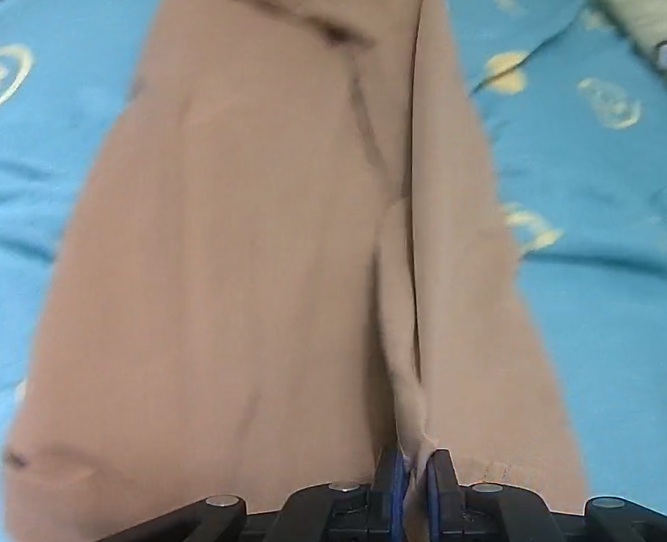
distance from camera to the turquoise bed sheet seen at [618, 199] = 37.6 centimeters
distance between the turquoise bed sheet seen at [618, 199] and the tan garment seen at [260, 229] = 27.9 centimeters
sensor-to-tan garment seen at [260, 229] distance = 24.8 centimeters
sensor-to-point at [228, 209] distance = 24.8 centimeters
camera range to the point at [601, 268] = 32.7 centimeters
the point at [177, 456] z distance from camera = 17.0 centimeters
